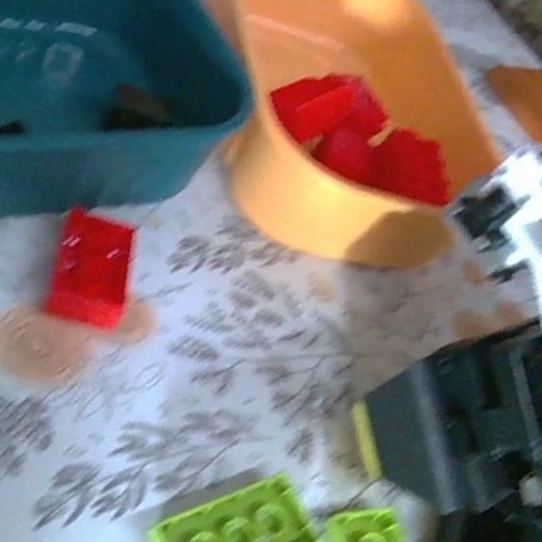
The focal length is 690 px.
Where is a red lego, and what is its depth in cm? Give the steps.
Location: (95, 256)
Edges: (81, 321), (106, 219)
Size in pixels = √((106 − 81)² + (321 − 219)²) = 105 px
Physical size ≈ 4.9 cm
Depth = focal length × physical size ÷ size in pixels = 690 × 4.9 ÷ 105 = 32.2 cm
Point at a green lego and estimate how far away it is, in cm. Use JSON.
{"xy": [253, 528], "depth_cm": 27.2}
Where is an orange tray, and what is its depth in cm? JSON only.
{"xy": [308, 11], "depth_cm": 51.0}
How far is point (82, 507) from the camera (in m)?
0.260
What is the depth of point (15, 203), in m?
0.306
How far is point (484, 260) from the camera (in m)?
0.277
